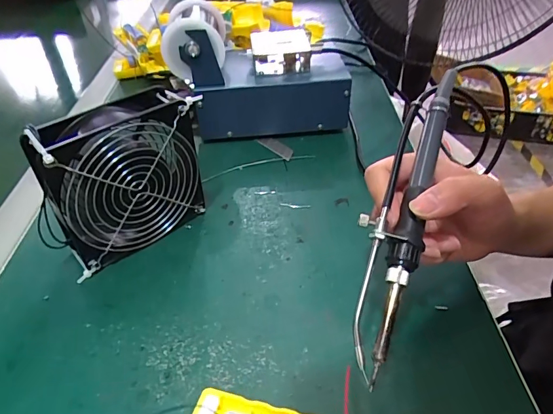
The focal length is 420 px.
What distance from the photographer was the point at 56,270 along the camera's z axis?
358mm

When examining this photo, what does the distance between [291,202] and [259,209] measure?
0.033 metres

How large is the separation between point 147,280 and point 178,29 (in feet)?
0.804

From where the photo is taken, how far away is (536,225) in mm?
311

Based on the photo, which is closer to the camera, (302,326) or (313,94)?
(302,326)

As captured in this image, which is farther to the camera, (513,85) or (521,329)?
(513,85)

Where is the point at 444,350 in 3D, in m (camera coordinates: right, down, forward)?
(0.123, 0.105, 0.308)

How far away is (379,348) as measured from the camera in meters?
0.233

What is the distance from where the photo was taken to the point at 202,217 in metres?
0.411

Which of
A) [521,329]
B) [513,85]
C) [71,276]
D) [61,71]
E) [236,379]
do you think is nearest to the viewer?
[236,379]

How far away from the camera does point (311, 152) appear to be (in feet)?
1.582

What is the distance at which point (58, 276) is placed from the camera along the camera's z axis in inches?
13.90

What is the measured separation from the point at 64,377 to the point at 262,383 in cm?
13.7

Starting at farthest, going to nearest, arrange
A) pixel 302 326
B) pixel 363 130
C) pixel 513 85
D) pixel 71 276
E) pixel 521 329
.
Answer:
pixel 513 85, pixel 363 130, pixel 521 329, pixel 71 276, pixel 302 326

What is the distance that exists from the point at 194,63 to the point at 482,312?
1.172ft

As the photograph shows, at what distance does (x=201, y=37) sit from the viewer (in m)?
0.424

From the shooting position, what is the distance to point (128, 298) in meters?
0.338

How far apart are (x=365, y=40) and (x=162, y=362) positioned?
0.625m

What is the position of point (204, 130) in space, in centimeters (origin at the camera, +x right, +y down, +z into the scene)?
(-8.4, -9.0, 49.1)

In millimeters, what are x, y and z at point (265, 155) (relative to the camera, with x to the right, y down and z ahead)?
(-13, -59, 479)

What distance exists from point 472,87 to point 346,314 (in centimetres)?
157.6

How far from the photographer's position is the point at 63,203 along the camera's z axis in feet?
1.010

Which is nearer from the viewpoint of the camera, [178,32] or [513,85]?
[178,32]
